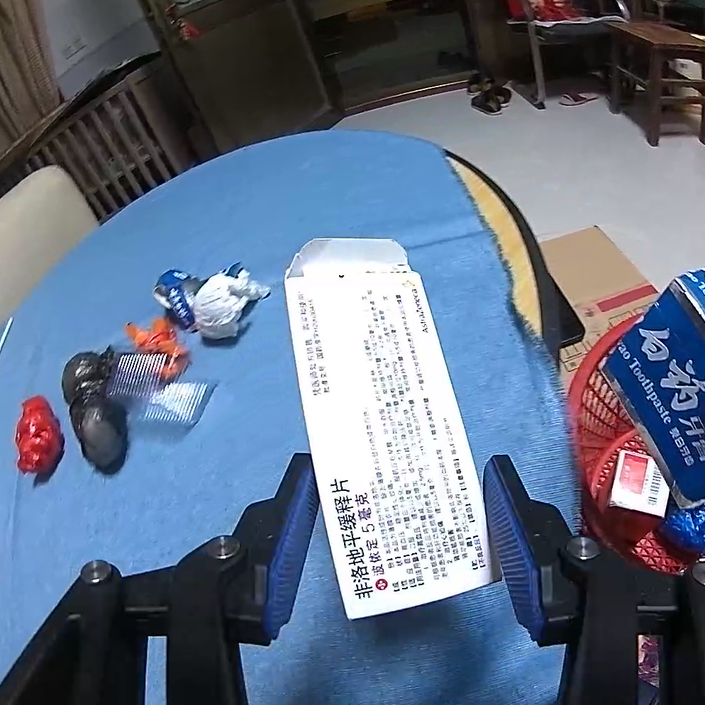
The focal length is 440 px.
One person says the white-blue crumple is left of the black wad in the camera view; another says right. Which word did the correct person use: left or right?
right
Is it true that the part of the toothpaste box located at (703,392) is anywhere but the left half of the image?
yes
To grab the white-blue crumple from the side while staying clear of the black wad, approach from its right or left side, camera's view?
right
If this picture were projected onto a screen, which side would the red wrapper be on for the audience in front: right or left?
left
